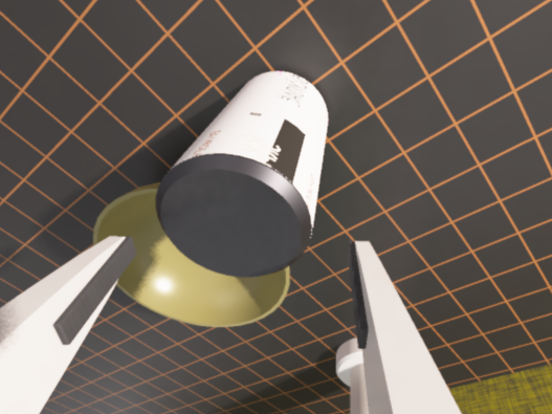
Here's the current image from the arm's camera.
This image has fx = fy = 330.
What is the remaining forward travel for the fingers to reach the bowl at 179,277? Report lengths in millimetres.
127 mm

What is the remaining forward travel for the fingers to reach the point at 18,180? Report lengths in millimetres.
150 mm

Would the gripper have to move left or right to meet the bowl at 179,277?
Left

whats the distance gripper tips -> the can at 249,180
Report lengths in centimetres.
3.1 cm

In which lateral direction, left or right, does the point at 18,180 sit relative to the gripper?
Left

